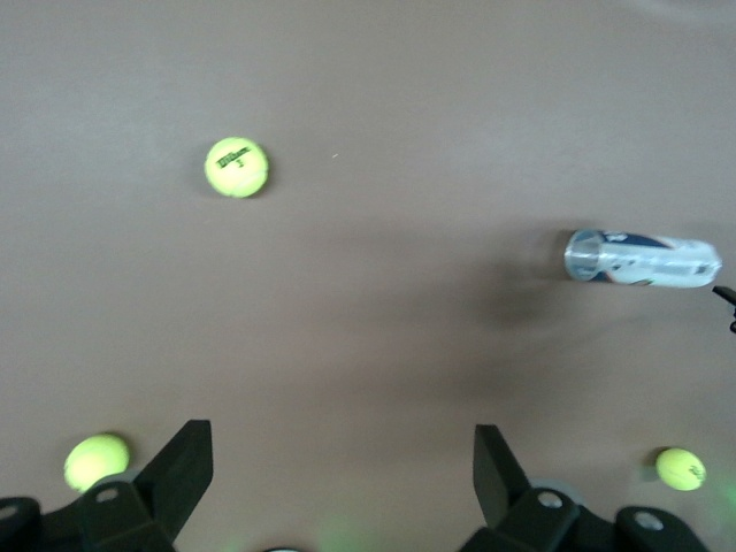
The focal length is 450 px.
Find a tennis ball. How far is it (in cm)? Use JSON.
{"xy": [236, 166], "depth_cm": 50.0}
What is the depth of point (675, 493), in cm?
82.6
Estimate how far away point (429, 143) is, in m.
0.596
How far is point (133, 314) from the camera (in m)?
0.570
